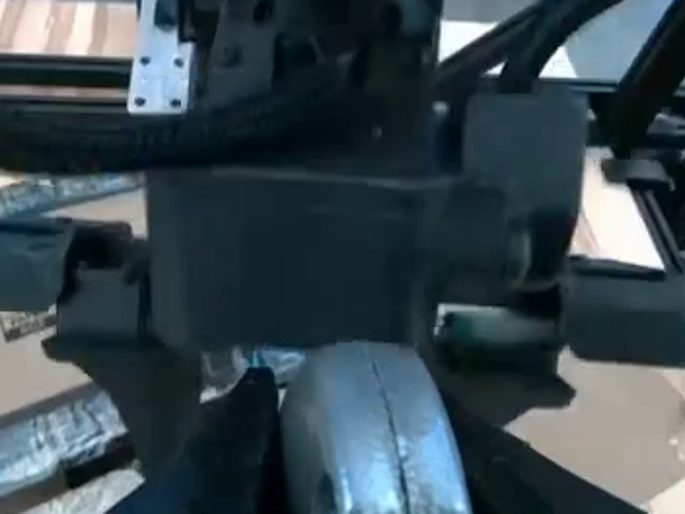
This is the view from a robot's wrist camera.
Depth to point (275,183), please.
100 mm.
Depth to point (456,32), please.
695 mm.
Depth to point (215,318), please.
107 mm.
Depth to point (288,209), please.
100 mm.
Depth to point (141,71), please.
556 mm.
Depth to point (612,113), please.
605 mm.
